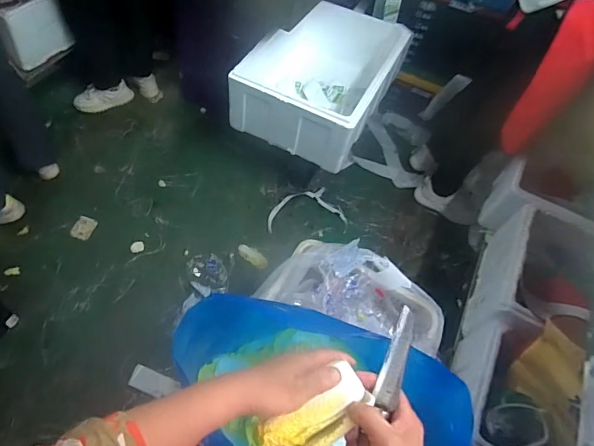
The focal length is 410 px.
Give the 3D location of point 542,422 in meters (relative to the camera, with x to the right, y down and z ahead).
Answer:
(0.451, 0.369, 0.875)

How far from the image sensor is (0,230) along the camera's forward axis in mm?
1366

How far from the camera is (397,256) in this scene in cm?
162.1

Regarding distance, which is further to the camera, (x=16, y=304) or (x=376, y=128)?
(x=376, y=128)

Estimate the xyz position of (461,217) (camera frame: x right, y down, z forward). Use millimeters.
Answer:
(608, -28, 1661)

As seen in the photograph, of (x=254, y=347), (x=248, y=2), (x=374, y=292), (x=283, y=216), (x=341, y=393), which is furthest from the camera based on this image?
(x=283, y=216)

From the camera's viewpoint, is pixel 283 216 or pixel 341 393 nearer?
pixel 341 393

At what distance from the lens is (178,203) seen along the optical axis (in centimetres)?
156.4

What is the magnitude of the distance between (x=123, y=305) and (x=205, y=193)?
52.2cm

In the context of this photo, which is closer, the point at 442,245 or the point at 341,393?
the point at 341,393

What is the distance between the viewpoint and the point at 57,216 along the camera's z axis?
143.8 cm

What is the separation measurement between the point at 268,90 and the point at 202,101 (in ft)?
2.064

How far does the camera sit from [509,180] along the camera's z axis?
4.276 ft

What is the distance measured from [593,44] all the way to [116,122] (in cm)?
160.5

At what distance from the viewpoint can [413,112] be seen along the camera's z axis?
71.30 inches

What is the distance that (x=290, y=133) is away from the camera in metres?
1.343

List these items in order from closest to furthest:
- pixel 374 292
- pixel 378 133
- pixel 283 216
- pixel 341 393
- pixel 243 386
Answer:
pixel 243 386 → pixel 341 393 → pixel 374 292 → pixel 283 216 → pixel 378 133

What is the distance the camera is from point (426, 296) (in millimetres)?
1174

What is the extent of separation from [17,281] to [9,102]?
0.635 metres

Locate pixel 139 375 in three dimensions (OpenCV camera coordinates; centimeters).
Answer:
(-47.9, 45.8, 124.1)

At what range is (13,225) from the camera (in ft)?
4.564

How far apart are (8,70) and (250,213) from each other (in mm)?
991

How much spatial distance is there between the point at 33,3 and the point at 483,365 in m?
1.743
